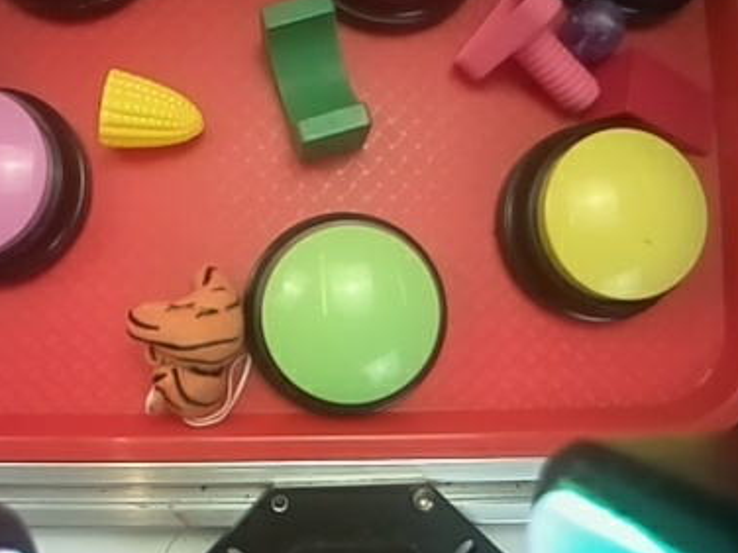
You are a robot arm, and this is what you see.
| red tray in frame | YES |
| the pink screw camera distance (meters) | 0.282 |
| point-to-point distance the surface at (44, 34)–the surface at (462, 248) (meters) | 0.213 |
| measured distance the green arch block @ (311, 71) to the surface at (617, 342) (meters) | 0.182 |
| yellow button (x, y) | (619, 214) |
